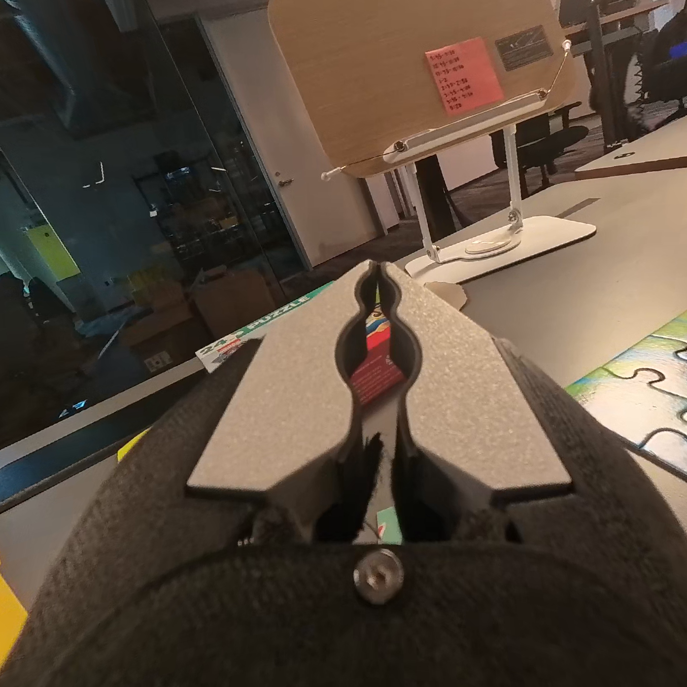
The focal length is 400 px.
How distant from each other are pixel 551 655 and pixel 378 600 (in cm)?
2.0

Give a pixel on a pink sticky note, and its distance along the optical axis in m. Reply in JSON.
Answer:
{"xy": [463, 76], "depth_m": 0.432}

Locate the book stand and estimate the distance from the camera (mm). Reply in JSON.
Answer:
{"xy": [422, 68], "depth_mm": 429}

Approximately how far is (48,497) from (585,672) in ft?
1.438

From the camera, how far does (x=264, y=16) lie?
135.41 inches

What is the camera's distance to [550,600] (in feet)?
0.160

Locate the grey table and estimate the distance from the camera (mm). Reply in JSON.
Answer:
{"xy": [627, 293], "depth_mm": 298}

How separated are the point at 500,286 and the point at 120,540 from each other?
405mm

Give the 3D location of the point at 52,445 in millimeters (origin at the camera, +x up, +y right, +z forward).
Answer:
(-103, -307, 484)

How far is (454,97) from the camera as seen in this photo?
0.434 metres

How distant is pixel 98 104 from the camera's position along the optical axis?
12.871 ft

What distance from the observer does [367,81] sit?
1.399 feet

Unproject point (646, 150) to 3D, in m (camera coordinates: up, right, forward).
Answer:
(0.369, 0.578, 0.654)

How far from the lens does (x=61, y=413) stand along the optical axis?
9.792ft

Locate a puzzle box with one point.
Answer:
(263,331)

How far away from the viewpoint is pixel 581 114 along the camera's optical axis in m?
3.886

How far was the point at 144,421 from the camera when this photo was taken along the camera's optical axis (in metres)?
0.444

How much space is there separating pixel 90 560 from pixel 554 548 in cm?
6.5
